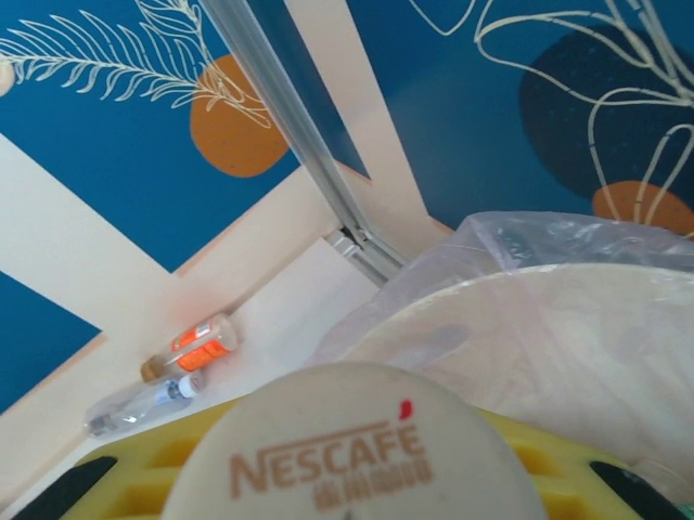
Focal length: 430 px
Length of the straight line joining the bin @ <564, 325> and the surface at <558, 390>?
Roughly 6.5 centimeters
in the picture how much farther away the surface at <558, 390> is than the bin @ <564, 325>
Roughly 4.2 centimeters
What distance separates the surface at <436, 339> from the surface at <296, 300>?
Roughly 45.0 centimeters
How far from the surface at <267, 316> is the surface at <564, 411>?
Roughly 47.6 centimeters
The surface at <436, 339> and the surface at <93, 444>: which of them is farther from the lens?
The surface at <93, 444>
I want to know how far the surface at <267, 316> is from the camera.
Roughly 66.7 centimeters
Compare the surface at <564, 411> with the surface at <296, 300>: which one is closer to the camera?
The surface at <564, 411>
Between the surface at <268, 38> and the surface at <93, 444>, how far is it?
Roughly 63.5 centimeters
